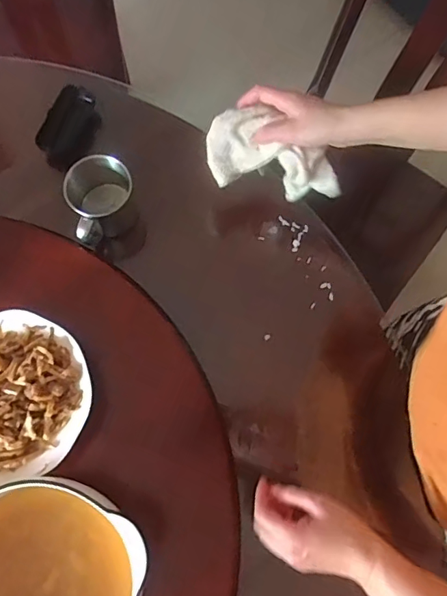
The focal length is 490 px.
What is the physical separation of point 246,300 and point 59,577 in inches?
24.62

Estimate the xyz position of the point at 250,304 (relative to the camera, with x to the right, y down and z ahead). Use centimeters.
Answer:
(4.9, 1.6, 100.7)

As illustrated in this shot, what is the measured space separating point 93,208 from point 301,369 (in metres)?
0.587

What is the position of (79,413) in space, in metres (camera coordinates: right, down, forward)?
(-0.164, 0.131, 0.538)

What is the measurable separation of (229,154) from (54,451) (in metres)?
0.402

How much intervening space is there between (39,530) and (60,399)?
13.5 centimetres

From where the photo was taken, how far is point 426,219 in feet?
4.548

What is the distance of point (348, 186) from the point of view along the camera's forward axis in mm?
1324

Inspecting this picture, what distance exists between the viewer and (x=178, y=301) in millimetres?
1009

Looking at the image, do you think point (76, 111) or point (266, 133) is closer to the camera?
point (266, 133)

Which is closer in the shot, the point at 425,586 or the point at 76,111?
the point at 425,586

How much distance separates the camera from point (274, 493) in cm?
50.4

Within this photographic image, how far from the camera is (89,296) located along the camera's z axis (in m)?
0.606

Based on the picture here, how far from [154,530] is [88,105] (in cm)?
60.1

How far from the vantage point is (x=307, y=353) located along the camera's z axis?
40.68 inches

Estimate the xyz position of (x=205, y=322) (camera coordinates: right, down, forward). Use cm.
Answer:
(-4.5, 5.4, 103.8)

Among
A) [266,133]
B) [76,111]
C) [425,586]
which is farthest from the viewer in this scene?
[76,111]

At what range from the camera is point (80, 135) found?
74.7cm

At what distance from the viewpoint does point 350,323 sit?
951 mm

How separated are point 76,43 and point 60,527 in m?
1.307

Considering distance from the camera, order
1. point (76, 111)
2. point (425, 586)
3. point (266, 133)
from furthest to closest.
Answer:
point (76, 111)
point (266, 133)
point (425, 586)

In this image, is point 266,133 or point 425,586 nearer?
point 425,586

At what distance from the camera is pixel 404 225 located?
55.36 inches
